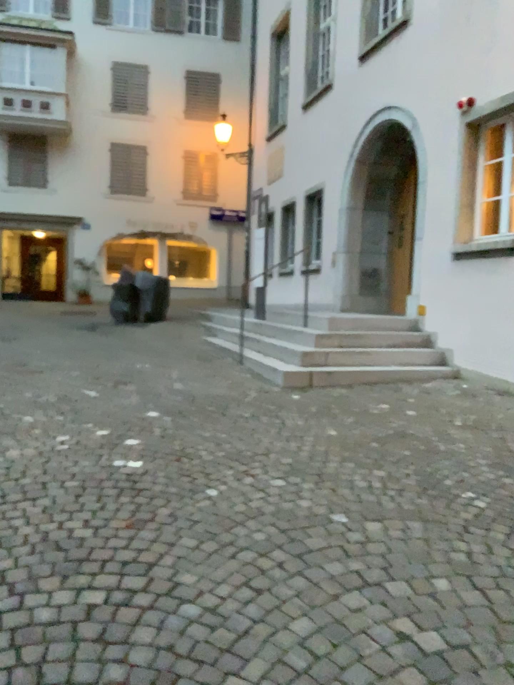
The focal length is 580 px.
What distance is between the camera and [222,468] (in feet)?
11.8

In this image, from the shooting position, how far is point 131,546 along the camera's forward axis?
8.60ft

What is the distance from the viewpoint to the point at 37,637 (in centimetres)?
200

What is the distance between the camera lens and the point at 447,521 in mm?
2934

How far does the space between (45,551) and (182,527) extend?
628mm

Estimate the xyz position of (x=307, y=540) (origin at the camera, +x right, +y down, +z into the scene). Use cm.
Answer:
(24, 97, 271)

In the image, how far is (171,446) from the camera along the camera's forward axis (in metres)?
3.94

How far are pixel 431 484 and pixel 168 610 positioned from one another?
1842 millimetres

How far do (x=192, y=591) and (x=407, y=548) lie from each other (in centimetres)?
101

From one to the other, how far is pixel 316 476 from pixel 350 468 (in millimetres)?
274

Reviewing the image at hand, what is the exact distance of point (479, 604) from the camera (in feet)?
7.38

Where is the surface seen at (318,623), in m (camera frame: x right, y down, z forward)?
(0.23, 1.06, 2.12)

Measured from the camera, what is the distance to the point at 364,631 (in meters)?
2.08

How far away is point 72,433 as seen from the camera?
13.6 ft

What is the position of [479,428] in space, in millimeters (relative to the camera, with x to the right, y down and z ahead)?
(1732, 723, 4469)

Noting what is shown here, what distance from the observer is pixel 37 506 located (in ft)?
9.86
